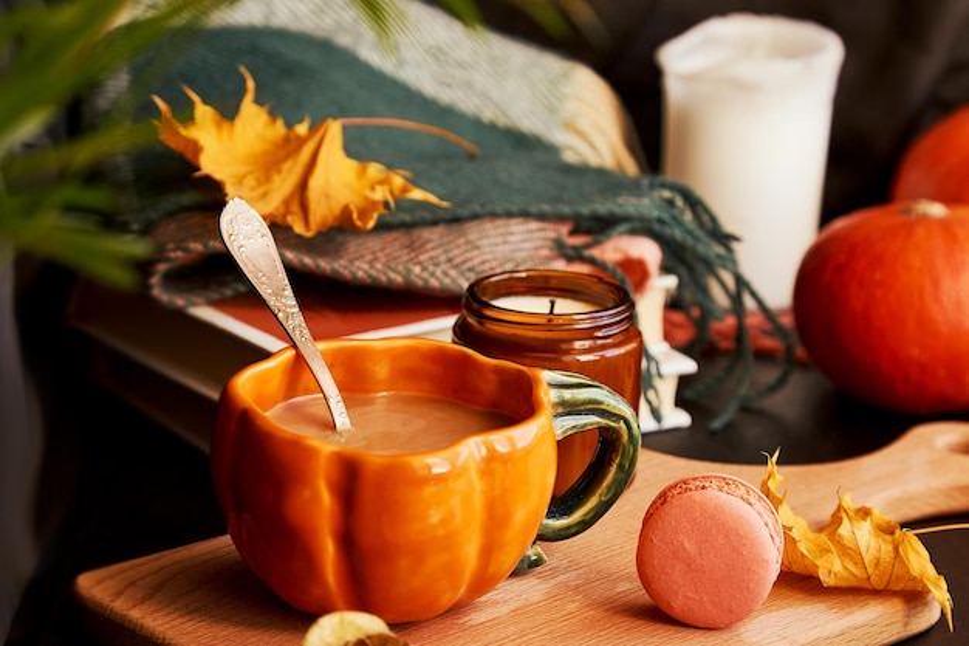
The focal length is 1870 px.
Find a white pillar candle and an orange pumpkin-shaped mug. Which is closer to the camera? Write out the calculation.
White pillar candle: at (753, 132), depth: about 104.7 cm
Orange pumpkin-shaped mug: at (409, 494), depth: about 59.1 cm
Compare the depths: 59.1 < 104.7
Closer: orange pumpkin-shaped mug
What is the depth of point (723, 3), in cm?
117.7
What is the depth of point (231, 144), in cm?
82.9
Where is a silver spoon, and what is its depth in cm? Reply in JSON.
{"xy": [277, 293], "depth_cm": 64.5}
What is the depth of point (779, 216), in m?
1.077
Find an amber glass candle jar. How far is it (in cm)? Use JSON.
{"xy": [558, 336], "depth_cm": 70.7}
